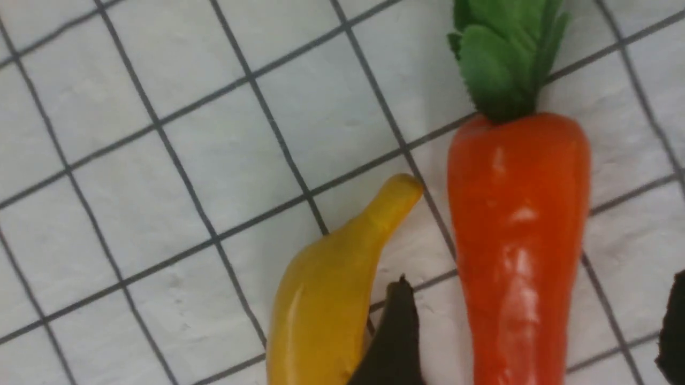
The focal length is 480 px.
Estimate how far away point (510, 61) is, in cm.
14.6
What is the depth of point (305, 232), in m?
0.185
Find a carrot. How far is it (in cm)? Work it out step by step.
Location: (519, 150)
Endpoints: (448, 192), (588, 192)
Span in pixels = 588 − 448 = 140 px
Real span ≈ 4.1 cm
Distance = focal length × real span / span in pixels = 480 × 4.1 / 140 = 14.1 cm
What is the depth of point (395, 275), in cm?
18.3
